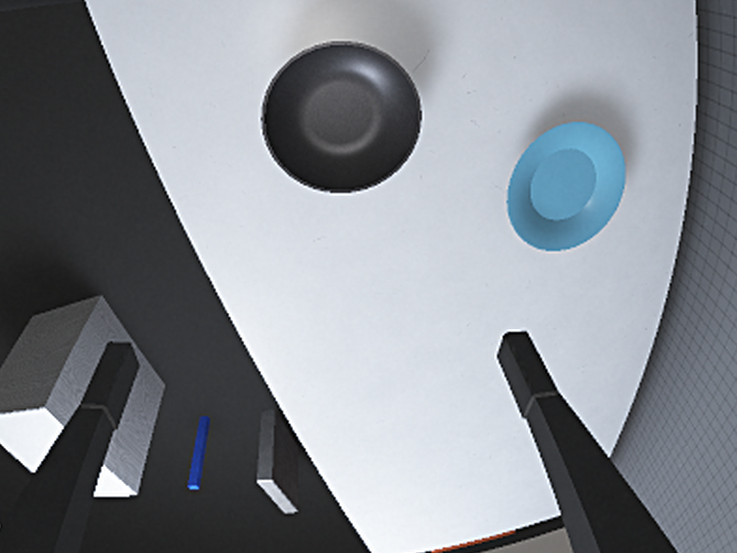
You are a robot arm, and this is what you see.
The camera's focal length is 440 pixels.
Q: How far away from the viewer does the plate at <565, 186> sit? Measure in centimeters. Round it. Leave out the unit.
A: 46
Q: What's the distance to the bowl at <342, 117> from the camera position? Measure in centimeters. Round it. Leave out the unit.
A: 39
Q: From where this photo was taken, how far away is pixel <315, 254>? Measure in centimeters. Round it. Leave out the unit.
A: 48
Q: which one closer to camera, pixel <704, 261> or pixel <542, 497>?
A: pixel <704, 261>
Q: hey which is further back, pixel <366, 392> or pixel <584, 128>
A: pixel <366, 392>
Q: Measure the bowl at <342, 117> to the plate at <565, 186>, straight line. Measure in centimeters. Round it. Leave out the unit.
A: 26
